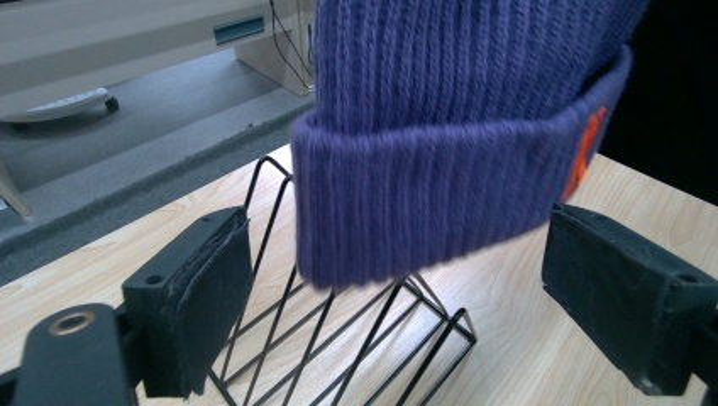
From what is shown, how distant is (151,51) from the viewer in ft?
3.933

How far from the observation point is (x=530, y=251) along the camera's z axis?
1.358 ft

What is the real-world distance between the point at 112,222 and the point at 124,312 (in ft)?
4.422

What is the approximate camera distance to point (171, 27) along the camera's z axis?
3.969 feet

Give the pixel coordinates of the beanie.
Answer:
(458, 127)

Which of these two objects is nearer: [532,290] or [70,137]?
[532,290]

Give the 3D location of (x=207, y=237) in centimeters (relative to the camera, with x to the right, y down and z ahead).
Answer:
(-3.3, 0.8, 8.1)

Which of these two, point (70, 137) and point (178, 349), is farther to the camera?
point (70, 137)

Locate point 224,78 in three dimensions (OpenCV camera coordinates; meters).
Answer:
(-0.674, -0.626, 1.848)

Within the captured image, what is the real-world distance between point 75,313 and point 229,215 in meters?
0.037

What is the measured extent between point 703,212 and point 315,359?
1.719ft

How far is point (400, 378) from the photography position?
312mm

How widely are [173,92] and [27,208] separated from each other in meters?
0.807

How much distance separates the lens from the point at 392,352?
1.074 ft

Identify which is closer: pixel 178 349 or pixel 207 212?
pixel 178 349

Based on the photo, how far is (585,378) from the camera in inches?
12.49

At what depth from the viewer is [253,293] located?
363 millimetres

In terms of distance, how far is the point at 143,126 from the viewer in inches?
60.26
